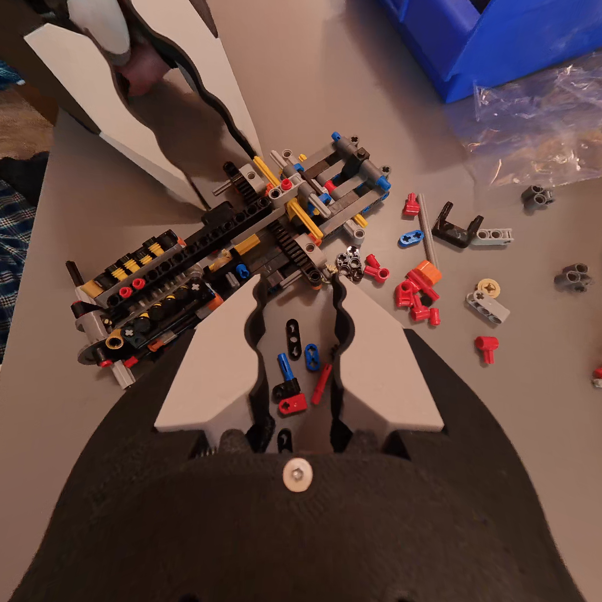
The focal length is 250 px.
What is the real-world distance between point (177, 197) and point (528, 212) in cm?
24.3

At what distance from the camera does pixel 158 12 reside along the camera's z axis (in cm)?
12.7

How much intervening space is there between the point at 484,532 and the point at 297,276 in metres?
0.124

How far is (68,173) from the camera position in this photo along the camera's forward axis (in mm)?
196

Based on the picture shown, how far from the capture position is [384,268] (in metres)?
0.157

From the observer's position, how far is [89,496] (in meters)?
0.049

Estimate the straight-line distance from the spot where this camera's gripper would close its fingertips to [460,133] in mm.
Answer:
160

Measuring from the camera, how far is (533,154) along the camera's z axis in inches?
6.60

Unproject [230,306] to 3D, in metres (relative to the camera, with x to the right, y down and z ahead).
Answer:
(-0.029, 0.002, 0.104)

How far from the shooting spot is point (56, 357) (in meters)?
0.163

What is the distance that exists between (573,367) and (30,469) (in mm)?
320

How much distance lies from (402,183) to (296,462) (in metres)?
0.186

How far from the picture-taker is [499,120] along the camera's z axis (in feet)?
0.588

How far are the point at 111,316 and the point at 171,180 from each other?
0.293 ft

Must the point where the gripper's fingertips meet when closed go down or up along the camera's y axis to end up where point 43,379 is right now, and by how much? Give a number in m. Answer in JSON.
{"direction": "down", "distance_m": 0.064}

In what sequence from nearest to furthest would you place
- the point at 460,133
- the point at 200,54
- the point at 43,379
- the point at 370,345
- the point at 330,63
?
1. the point at 370,345
2. the point at 200,54
3. the point at 43,379
4. the point at 460,133
5. the point at 330,63

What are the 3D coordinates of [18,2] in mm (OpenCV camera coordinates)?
(-124, -131, 111)

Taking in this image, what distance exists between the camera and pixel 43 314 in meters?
0.170

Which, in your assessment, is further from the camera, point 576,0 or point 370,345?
point 576,0

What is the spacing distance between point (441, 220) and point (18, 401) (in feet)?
0.952

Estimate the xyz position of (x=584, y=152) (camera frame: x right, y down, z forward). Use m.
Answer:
(0.185, -0.097, 0.165)

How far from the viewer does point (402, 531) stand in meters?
0.043

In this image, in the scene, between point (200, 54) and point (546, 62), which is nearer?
point (200, 54)

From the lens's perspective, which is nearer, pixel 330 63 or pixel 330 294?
pixel 330 294

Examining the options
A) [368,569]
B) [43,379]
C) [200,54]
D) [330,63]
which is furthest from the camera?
[330,63]

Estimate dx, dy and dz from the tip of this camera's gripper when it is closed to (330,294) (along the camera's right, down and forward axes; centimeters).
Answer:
(1.8, 1.1, 1.1)

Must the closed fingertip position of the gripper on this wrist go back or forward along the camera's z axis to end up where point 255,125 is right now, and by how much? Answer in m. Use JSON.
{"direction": "forward", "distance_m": 0.045}
